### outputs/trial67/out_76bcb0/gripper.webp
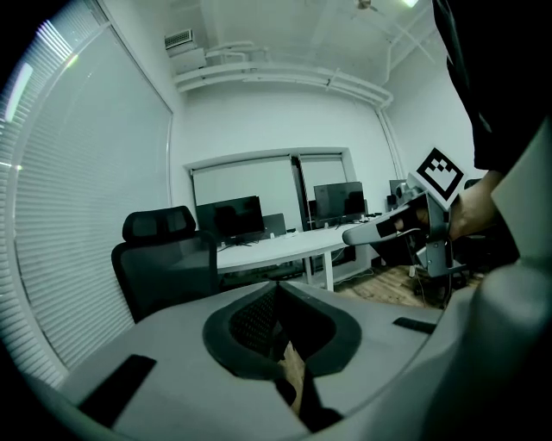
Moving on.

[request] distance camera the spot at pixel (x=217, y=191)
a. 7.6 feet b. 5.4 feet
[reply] b
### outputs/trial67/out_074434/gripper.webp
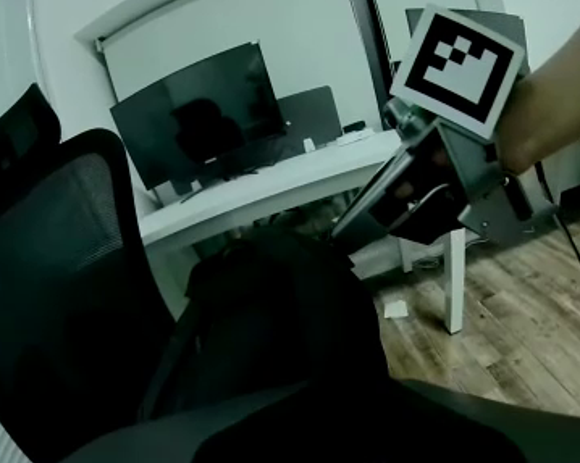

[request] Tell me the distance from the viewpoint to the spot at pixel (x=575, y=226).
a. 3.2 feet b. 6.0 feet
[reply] a
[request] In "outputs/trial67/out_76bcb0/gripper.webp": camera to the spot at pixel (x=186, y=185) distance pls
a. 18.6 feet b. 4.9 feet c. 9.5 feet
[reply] b
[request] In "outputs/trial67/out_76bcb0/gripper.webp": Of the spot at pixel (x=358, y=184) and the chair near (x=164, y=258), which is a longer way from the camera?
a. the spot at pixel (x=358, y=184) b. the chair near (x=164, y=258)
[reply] a
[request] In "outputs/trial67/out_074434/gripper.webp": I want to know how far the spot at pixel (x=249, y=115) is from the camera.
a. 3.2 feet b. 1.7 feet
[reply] a
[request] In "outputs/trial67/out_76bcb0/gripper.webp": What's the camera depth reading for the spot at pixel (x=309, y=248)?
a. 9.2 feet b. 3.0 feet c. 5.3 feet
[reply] b
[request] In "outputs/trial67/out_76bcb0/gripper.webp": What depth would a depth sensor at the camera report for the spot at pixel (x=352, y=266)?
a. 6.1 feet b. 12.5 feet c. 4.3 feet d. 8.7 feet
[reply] a
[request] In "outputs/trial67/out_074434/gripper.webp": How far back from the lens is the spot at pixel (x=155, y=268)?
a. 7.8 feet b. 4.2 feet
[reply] b
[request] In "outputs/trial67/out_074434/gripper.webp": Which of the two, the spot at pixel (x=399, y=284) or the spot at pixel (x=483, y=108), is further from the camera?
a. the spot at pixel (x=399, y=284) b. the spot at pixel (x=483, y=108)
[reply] a
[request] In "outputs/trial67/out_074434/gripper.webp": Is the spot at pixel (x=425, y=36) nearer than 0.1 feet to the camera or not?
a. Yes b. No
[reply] b
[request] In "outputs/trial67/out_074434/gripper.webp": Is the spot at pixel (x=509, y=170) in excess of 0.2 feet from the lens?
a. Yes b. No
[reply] a
